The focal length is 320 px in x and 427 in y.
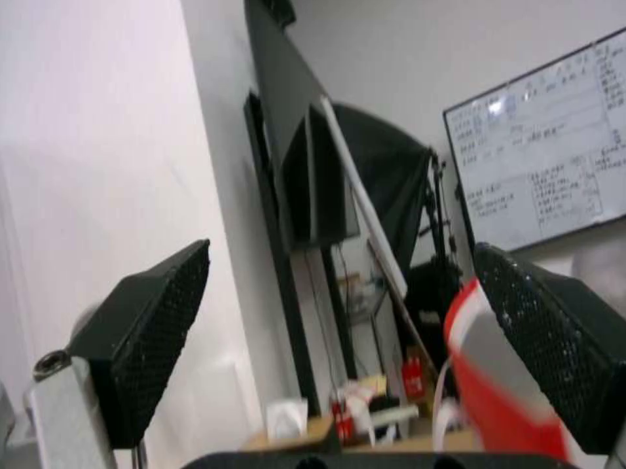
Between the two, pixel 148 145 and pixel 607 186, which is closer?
pixel 148 145

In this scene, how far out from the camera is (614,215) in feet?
6.54

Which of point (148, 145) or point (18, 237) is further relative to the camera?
point (18, 237)

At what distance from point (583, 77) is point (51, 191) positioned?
2.86 m

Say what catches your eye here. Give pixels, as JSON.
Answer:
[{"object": "takeout bag", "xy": [496, 384]}]

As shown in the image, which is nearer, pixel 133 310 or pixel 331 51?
pixel 133 310

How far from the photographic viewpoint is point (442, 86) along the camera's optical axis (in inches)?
92.84

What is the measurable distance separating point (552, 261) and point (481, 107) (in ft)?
3.13

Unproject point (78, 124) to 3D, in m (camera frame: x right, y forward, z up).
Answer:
(-0.801, 1.070, 0.282)

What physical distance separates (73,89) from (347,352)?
1.34 metres

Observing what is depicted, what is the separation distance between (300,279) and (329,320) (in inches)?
12.32

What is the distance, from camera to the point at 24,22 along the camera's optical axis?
1150 mm

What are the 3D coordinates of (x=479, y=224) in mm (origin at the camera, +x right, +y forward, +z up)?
(1171, 2215, 52)

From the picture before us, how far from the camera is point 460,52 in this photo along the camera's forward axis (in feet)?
7.58

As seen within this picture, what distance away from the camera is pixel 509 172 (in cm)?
214.1

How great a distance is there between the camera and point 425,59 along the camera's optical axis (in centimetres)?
239.3

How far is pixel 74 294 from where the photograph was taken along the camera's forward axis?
42.81 inches

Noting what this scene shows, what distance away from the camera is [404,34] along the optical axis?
7.997 ft
